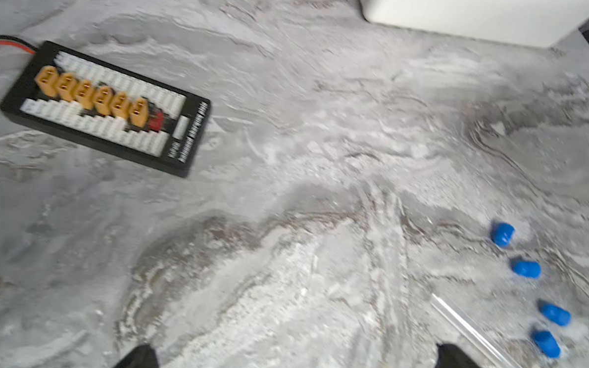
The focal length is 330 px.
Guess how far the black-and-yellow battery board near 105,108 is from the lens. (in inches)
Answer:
Approximately 10.5 in
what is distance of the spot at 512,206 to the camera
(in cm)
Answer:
Approximately 37.1 cm
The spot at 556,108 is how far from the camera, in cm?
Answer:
Approximately 45.6 cm
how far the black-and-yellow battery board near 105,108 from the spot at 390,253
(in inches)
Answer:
Approximately 10.7 in
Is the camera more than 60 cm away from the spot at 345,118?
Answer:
No
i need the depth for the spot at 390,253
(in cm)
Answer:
Approximately 31.2 cm
